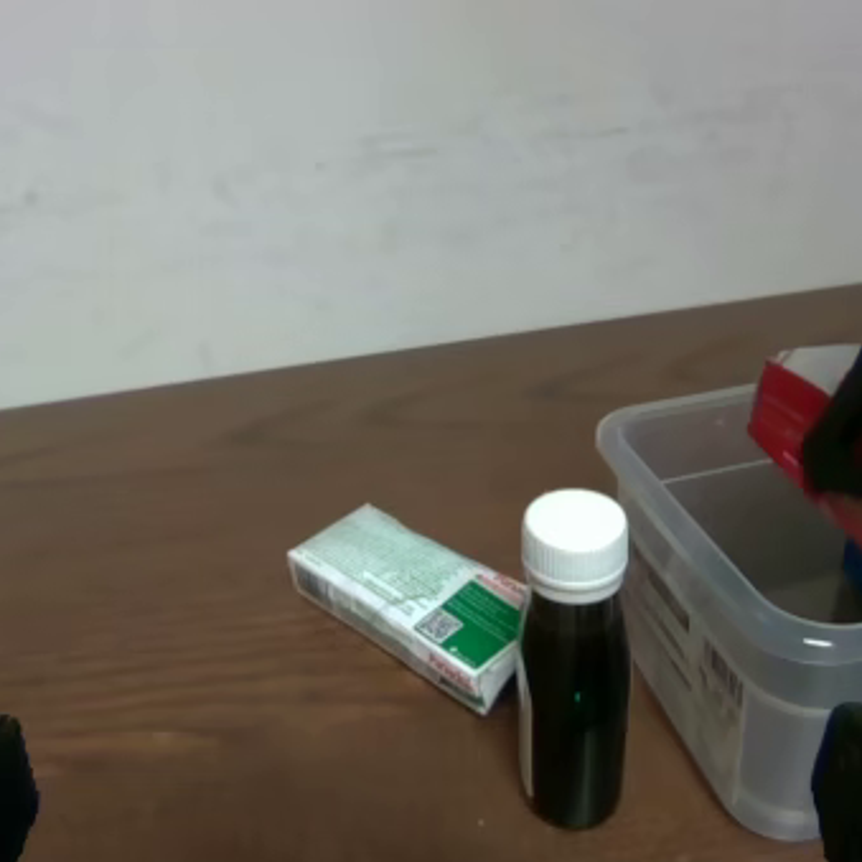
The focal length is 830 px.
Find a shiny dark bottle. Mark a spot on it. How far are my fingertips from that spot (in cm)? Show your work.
Where the fingertips would meet: at (396, 751), depth ≈ 9.5 cm
Shiny dark bottle: at (575, 530), depth ≈ 22.8 cm
Ahead = object depth - fingertip depth = 22.8 - 9.5 = 13.3 cm
Right of the fingertips ≈ 4.8 cm
Down from the fingertips ≈ -1.4 cm
Distance = √(ahead² + right² + down²) = √(13.3² + 4.8² + (-1.4)²) = 14.2 cm
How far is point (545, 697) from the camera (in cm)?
24.8
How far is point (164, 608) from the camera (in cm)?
39.2
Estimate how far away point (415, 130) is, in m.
0.551
